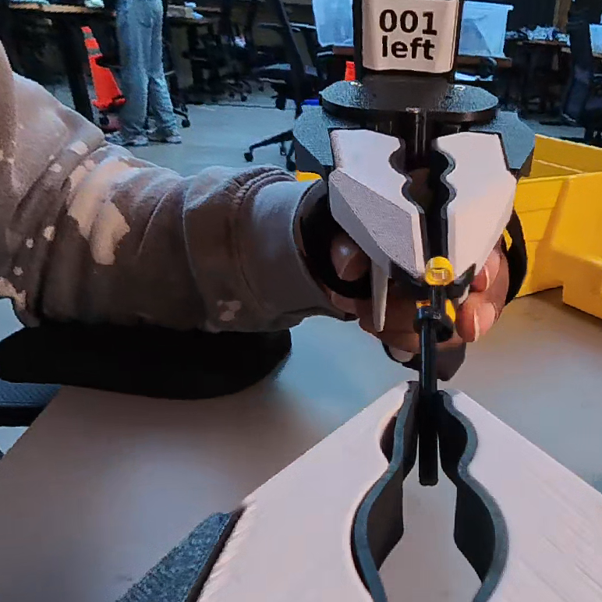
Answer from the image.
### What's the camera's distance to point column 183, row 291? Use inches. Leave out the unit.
16.7

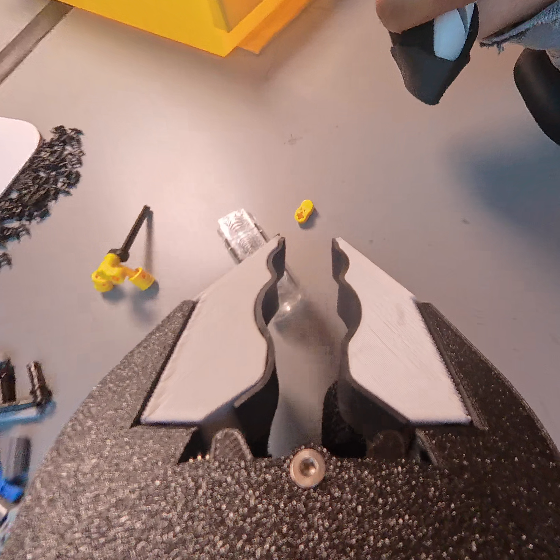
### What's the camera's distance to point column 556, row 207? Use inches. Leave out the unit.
6.6

